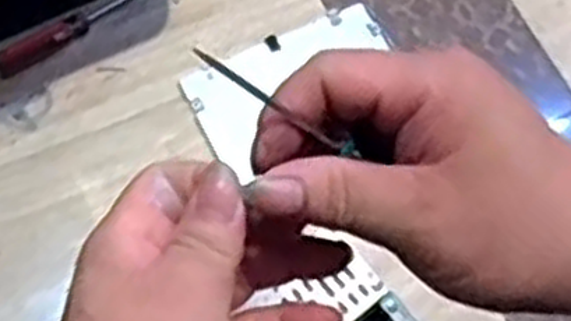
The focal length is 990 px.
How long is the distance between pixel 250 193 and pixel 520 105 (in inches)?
3.59

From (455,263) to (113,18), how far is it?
0.585 m

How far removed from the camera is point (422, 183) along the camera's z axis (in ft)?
1.043

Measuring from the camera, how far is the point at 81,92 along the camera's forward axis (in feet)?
2.696

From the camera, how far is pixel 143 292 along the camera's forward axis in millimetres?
293

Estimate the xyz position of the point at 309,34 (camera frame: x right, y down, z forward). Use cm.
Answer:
(1.9, -11.0, 86.3)

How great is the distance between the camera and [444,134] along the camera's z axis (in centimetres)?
31.7

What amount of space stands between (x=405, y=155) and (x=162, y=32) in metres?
0.552

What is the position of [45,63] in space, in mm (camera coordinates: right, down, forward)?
(-205, -83, 823)

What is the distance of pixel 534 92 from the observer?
34.04 inches

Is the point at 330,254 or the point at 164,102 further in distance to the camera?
the point at 164,102

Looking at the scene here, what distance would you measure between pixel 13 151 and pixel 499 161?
55.9 centimetres

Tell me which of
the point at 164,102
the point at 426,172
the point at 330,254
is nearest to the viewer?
the point at 426,172

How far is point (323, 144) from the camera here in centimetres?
33.7

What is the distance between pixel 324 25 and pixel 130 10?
17.0 cm

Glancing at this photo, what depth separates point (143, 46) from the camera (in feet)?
2.766

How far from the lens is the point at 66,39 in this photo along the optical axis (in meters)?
0.825

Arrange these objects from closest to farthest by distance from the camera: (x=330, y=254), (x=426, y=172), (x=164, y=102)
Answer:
(x=426, y=172) < (x=330, y=254) < (x=164, y=102)

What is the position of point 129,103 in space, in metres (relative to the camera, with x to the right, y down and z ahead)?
(-0.132, -0.048, 0.822)

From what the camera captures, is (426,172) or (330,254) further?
(330,254)

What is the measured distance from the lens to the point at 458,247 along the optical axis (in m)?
0.317

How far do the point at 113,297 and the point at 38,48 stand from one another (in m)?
0.568
